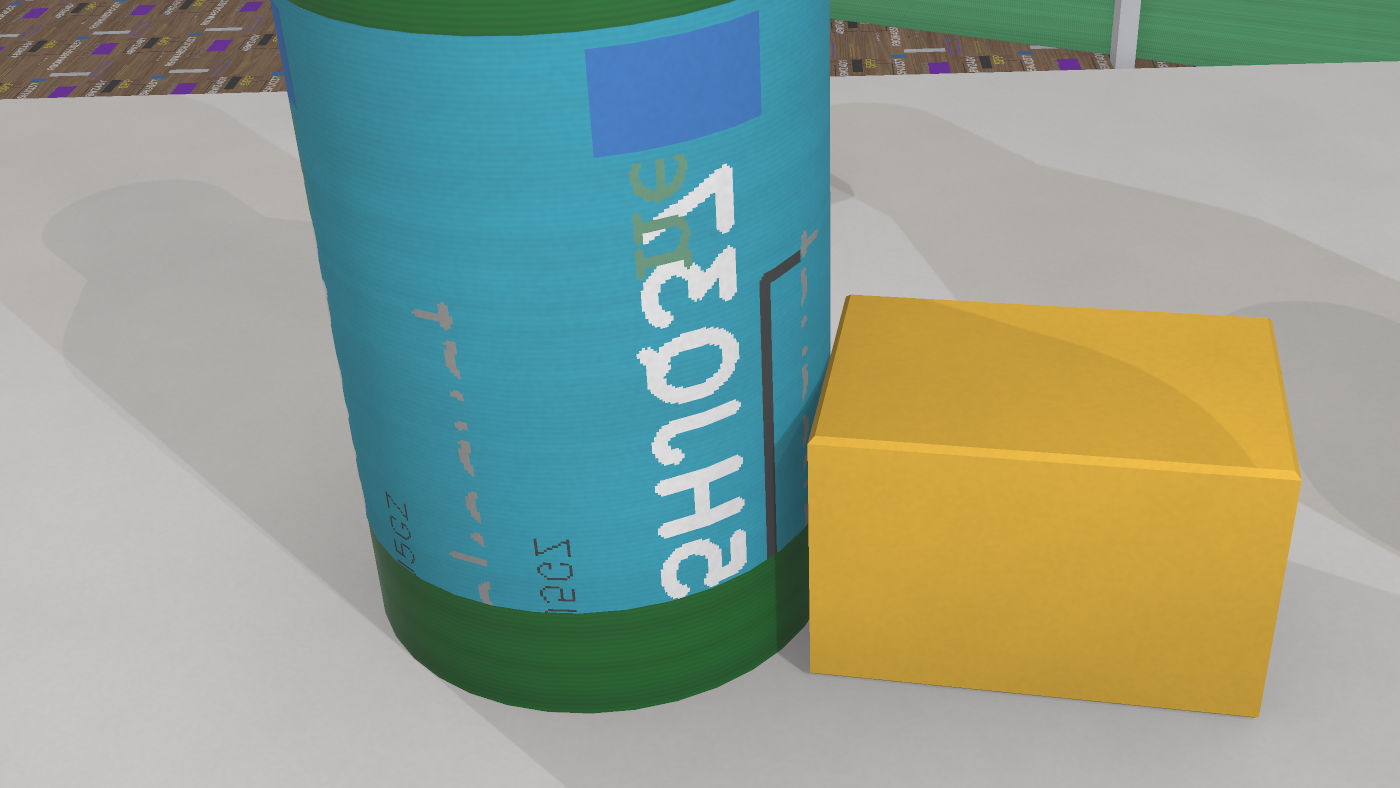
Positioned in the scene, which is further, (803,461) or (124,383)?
(124,383)

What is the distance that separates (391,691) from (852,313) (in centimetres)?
7.1

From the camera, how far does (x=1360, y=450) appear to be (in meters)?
0.229

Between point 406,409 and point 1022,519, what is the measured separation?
0.067 m

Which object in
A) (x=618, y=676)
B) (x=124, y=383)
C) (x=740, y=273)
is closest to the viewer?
(x=740, y=273)

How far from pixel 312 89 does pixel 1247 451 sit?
0.102 meters

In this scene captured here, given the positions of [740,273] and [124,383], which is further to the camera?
[124,383]

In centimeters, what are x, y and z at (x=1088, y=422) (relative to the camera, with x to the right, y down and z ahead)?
(4.2, 0.3, 17.7)

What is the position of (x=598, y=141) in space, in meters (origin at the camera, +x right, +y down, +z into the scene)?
(-0.009, -0.024, 0.154)

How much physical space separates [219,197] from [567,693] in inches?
6.56

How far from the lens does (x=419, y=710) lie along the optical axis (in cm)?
19.3

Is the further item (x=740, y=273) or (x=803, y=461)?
(x=803, y=461)

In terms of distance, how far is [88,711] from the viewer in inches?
7.68

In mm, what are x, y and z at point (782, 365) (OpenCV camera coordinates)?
(9, -3, 179)

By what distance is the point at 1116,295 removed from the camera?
270 mm

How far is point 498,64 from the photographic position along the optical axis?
0.149m

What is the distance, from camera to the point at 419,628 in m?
0.196

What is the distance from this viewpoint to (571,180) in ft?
0.510

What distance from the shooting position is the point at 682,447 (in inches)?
6.86

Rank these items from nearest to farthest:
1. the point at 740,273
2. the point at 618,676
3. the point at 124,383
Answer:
the point at 740,273 < the point at 618,676 < the point at 124,383

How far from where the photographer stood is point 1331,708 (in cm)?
18.6

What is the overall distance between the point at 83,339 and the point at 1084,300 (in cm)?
16.5

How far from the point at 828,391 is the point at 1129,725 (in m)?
0.051
